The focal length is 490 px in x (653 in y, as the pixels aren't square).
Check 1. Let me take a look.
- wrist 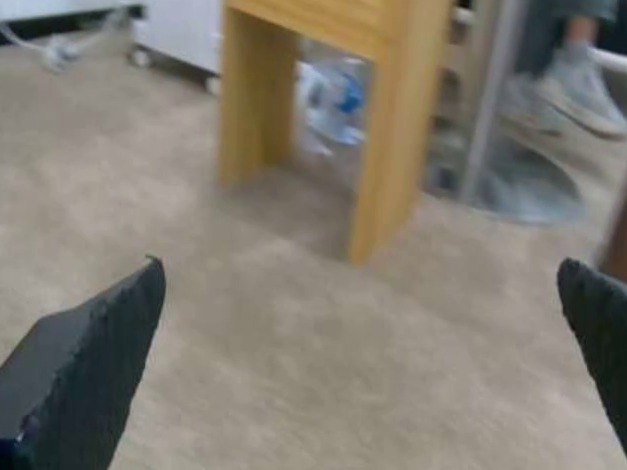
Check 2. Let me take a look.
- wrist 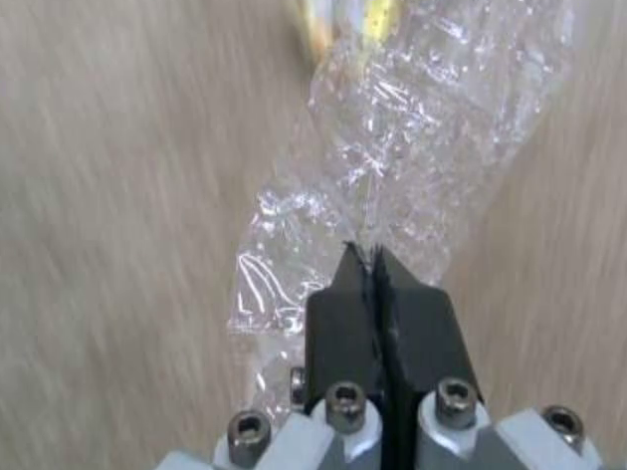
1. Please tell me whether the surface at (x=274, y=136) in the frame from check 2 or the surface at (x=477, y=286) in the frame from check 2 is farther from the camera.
surface at (x=274, y=136) in the frame from check 2
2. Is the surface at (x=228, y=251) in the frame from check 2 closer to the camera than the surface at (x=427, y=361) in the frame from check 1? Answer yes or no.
Yes.
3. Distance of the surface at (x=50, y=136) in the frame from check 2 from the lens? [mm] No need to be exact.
335
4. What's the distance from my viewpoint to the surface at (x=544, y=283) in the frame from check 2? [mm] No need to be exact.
209
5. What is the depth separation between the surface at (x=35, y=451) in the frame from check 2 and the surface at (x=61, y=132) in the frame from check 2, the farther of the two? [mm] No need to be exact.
88
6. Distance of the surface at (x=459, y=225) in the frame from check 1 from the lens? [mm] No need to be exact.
943
